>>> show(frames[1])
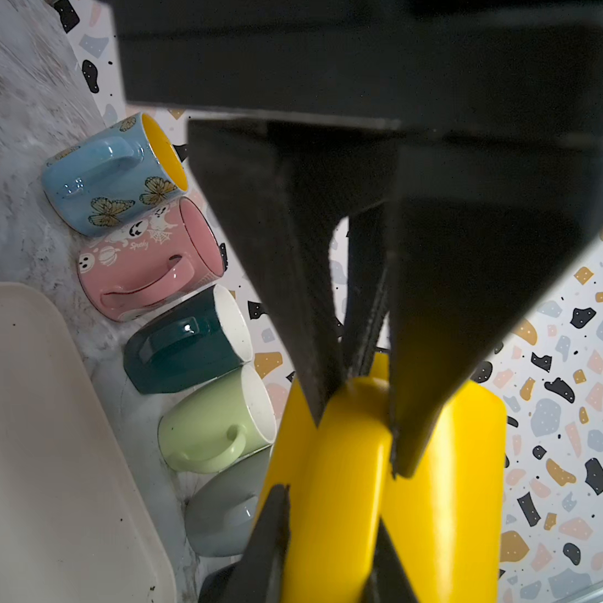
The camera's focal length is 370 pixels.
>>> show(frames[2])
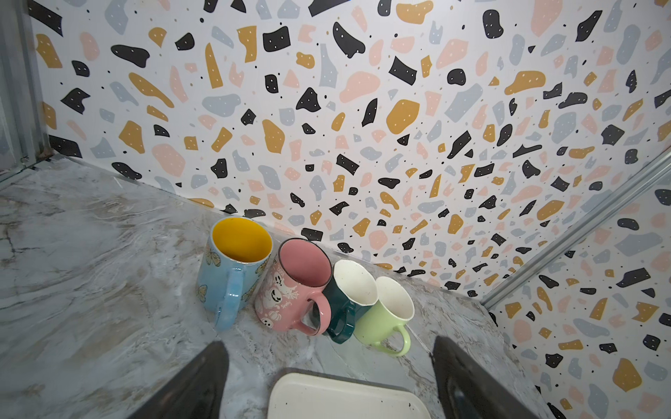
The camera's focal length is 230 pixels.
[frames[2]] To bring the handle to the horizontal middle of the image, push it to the right.
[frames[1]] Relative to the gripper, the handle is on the left.
